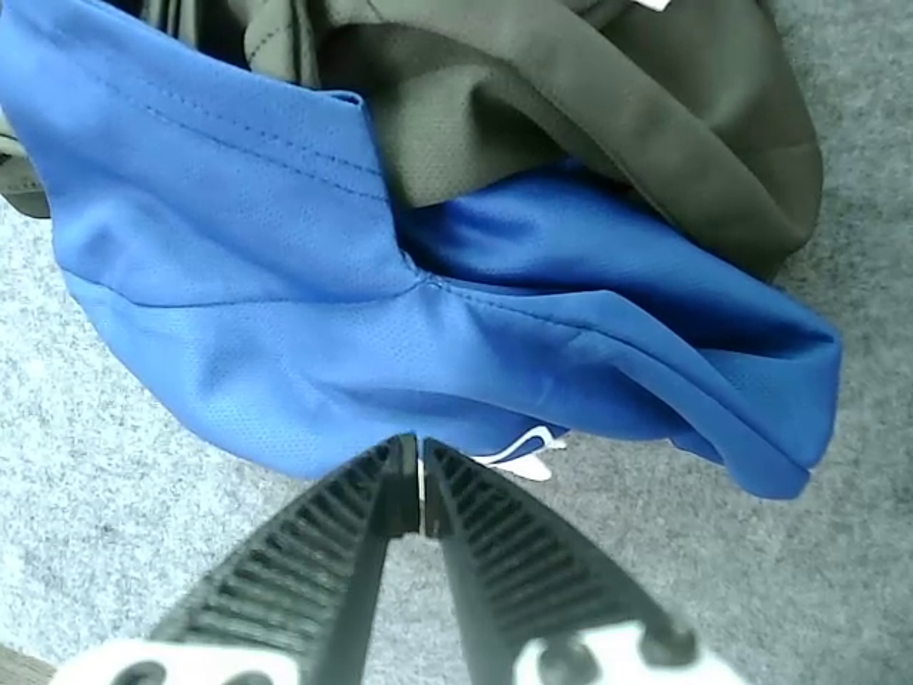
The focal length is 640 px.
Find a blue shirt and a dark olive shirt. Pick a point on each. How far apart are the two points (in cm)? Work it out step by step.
Blue shirt: at (286, 286), depth ≈ 16.3 cm
Dark olive shirt: at (571, 86), depth ≈ 14.3 cm
Offset in the image plane ≈ 8.1 cm
Depth offset = 16.3 − 14.3 = 2.0 cm
Total distance = √(offset in the image plane² + depth offset²) = √(8.1² + 2.0²) = 8.3 cm
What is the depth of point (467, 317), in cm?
15.1
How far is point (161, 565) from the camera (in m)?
0.290
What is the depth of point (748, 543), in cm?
24.1
